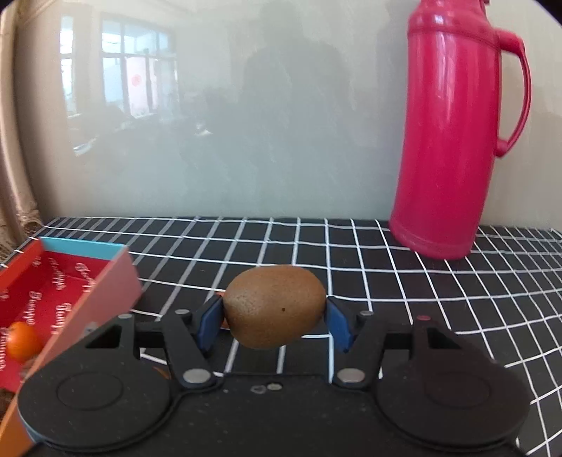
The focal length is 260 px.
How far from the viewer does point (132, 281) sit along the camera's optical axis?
228 millimetres

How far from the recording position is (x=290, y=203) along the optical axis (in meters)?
0.41

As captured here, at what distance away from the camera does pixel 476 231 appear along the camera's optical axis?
10.95 inches

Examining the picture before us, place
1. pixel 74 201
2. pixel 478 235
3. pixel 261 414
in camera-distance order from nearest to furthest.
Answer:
pixel 261 414
pixel 478 235
pixel 74 201

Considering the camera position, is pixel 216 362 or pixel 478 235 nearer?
pixel 216 362

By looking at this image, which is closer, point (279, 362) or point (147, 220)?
point (279, 362)

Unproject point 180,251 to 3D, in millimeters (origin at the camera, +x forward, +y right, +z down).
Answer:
(316, -120, 17)

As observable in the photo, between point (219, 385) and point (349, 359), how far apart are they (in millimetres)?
35

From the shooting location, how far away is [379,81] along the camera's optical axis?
298 mm

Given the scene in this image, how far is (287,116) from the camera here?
0.34 m

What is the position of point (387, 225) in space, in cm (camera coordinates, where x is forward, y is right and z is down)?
(35.8, 16.3, -1.9)

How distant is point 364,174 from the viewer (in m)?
0.37

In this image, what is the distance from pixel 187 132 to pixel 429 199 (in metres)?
0.35

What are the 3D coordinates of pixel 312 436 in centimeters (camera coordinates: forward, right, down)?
(3.9, 0.7, 3.8)

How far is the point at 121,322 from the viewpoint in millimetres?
77

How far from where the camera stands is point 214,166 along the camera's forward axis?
1.282ft

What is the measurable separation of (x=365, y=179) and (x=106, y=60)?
490 millimetres

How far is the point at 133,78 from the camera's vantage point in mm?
324

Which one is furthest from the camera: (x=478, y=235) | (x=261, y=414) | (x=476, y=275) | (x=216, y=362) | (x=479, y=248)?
(x=478, y=235)

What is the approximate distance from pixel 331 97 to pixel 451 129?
0.17 m

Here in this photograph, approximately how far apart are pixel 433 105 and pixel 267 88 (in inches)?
8.69

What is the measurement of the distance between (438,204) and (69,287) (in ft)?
1.49
